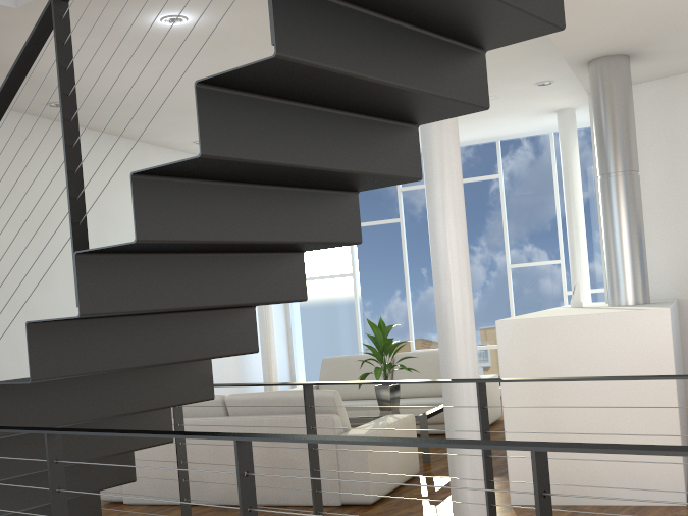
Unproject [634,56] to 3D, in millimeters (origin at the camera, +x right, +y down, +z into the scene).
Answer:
(1593, -1101, 5052)

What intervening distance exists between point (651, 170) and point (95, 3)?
3479mm

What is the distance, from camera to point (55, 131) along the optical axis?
623cm

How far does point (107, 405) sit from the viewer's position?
2.94 metres

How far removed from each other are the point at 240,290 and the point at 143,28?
2.17 meters

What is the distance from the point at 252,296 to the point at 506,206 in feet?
19.9

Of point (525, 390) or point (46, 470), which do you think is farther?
point (525, 390)

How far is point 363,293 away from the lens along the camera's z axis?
9100 mm

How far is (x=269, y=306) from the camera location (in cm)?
834

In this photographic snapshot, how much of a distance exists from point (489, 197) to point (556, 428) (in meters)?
4.85

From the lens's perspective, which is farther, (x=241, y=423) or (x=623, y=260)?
(x=623, y=260)

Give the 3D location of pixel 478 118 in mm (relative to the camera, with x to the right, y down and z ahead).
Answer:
(1098, -1133, 7472)

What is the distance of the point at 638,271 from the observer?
4.91 meters

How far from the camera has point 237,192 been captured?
97.3 inches

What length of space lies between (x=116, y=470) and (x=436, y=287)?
1.46 m

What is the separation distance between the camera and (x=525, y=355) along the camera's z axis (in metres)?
4.08

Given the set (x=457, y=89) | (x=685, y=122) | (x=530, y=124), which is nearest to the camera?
(x=457, y=89)

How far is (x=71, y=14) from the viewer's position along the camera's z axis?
13.7ft

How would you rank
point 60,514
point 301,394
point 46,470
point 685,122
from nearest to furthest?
point 60,514 → point 46,470 → point 301,394 → point 685,122

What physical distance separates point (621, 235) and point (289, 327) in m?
4.93

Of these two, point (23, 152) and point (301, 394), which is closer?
point (301, 394)

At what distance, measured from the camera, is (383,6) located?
2.16 m

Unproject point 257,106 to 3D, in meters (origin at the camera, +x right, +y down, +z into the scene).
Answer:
(-0.21, -0.36, 2.20)
